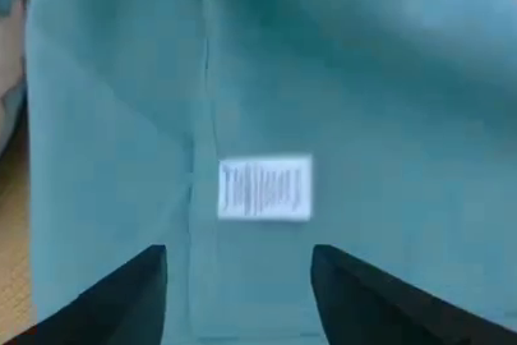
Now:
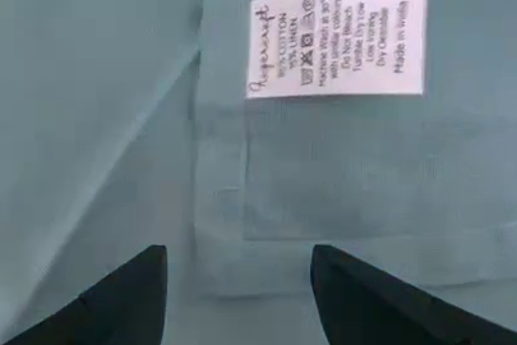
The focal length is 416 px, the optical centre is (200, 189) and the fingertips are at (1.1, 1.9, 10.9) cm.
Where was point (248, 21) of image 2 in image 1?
[218, 171]
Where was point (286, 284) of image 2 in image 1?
[251, 329]
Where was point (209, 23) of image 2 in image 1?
[197, 171]
